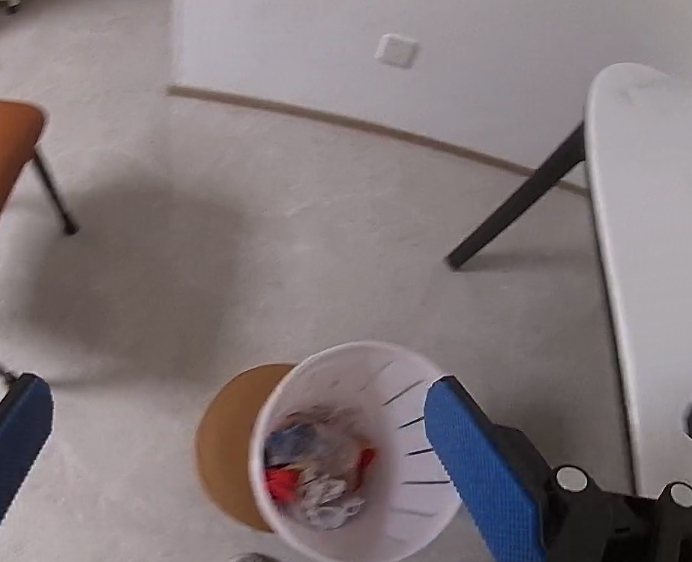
Input: What distance separates the white slotted waste bin at 404,371 from the camera? A rough figure will do. Reply in plain English.
Output: Estimated at 22 inches.
Input: Which one is closer to the lens, the round wooden disc at 228,446 or the black table leg at 516,198, in this image? Reply in plain English.
Output: The round wooden disc is closer.
Input: Depth order question: does pixel 212,297 come after pixel 581,485 going away from the camera? Yes or no?
Output: Yes.
Input: Compute the depth of pixel 436,420 in camera coordinates. A rough figure will do. Reply in plain English.
Output: 4 inches from the camera.
Input: distance camera pixel 498,150
A rough figure will do. Reply in plain English.
Output: 60 inches or so.
Input: What depth would a depth sensor at the camera report for pixel 181,473? A rough figure will do. Reply in plain English.
Output: Somewhere near 34 inches.
